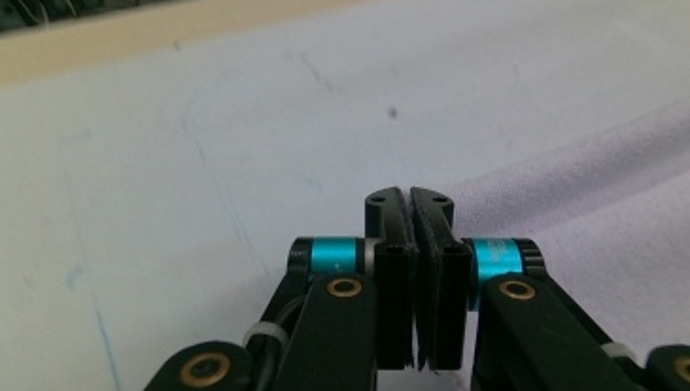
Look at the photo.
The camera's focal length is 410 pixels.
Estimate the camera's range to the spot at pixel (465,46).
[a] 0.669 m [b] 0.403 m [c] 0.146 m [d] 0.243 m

d

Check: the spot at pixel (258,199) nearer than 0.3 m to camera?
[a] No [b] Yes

b

